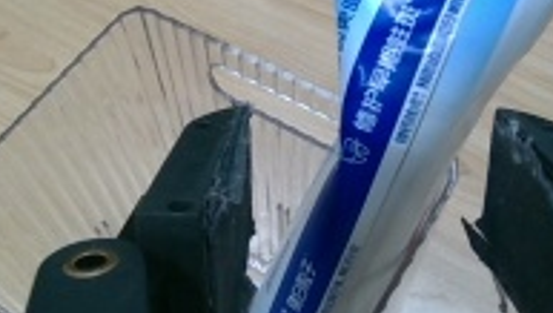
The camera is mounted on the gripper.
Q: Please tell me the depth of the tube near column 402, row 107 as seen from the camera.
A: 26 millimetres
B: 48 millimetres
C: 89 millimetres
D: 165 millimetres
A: C
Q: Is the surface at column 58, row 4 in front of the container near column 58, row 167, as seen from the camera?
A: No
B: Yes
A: A
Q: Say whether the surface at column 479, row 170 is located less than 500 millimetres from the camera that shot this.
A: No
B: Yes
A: B
